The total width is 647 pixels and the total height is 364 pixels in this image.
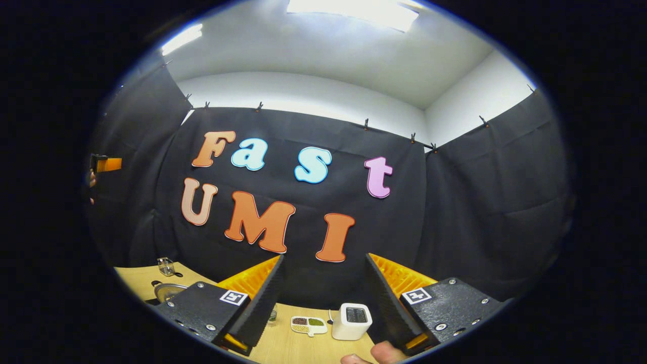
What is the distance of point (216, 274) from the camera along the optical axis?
0.689 metres

